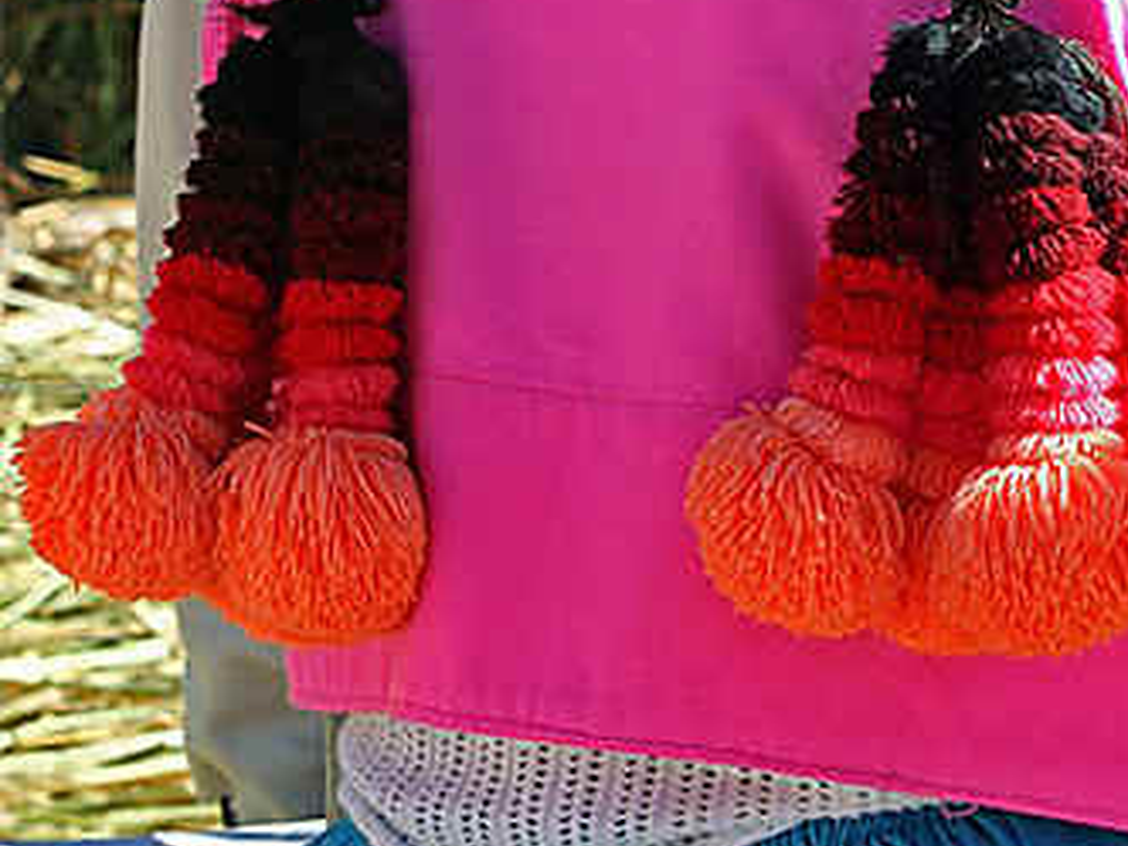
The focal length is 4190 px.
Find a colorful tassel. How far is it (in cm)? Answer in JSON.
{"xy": [837, 412], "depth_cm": 163.9}
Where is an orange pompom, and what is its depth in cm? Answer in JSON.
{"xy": [1048, 552], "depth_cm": 159.6}
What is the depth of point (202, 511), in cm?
175.4
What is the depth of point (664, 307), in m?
1.71
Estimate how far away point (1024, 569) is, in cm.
159.7
